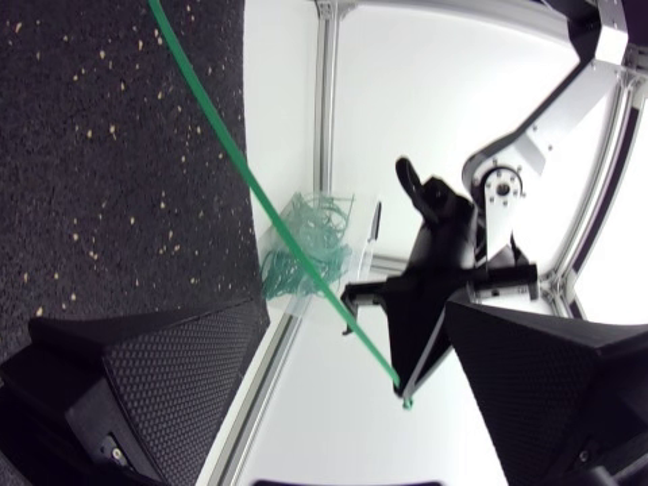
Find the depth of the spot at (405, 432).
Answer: I'd say 50.8 cm.
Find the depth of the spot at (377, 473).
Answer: I'd say 44.2 cm.
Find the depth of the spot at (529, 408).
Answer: I'd say 5.8 cm.
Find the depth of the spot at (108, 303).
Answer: I'd say 19.8 cm.
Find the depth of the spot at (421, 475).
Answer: I'd say 42.7 cm.
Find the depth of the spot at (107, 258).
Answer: I'd say 19.4 cm.
